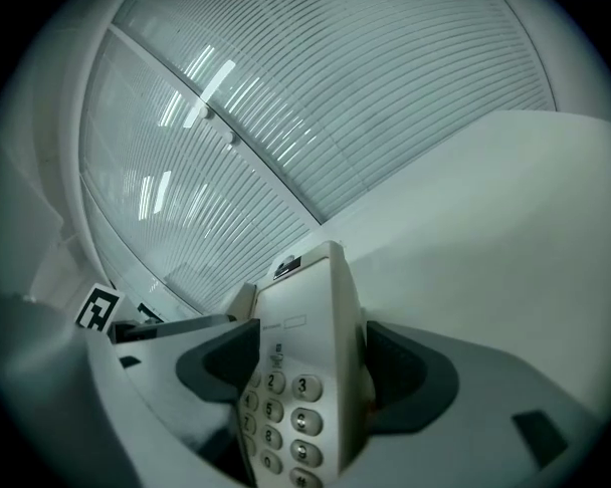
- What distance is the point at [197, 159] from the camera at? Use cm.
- The depth is 38.1 centimetres.
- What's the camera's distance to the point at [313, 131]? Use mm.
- The camera is 311 millimetres from the point at [313, 131].
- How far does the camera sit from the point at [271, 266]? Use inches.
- I'd say 18.5 inches.
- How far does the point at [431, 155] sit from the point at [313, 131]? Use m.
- Best guess: 0.284 metres.
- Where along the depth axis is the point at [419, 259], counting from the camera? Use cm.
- 13.9 centimetres from the camera.
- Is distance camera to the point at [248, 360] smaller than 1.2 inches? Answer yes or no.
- no
